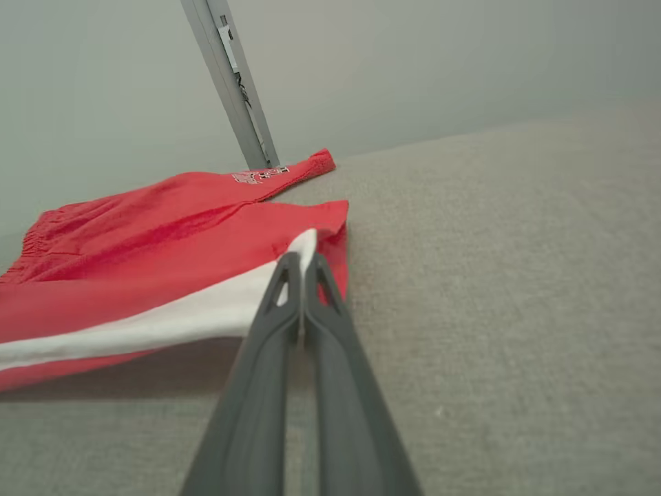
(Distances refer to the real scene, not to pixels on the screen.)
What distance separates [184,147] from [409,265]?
0.572 meters

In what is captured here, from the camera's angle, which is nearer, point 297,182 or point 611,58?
point 297,182

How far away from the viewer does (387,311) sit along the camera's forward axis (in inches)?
6.69

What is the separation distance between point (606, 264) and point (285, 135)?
53.6 cm

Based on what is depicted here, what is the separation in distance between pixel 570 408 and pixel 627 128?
0.249 m

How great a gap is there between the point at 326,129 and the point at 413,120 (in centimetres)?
15.0

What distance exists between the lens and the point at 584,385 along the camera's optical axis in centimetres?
12.8

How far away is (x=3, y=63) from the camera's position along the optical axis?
523 mm

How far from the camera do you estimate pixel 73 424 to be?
6.15 inches

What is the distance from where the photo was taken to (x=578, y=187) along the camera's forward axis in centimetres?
21.6

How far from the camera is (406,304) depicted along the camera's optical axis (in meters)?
0.171

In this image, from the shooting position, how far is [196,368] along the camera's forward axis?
16.6 centimetres

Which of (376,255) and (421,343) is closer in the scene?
(421,343)

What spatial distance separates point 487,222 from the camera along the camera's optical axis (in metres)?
0.206

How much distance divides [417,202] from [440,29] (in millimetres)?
401

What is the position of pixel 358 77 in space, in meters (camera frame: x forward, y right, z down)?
(0.542, 0.044, -0.275)

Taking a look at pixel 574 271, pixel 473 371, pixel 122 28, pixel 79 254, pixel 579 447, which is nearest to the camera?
pixel 579 447

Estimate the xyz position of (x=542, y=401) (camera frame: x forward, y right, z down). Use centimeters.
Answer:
(12.7, 7.8, 5.6)

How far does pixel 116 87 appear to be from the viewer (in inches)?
21.71

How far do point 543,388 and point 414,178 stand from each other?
0.573ft

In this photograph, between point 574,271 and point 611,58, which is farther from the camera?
point 611,58

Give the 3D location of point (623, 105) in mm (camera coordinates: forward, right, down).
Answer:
(295, 251, -122)

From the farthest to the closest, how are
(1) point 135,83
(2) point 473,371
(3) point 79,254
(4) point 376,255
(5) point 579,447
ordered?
(1) point 135,83
(3) point 79,254
(4) point 376,255
(2) point 473,371
(5) point 579,447
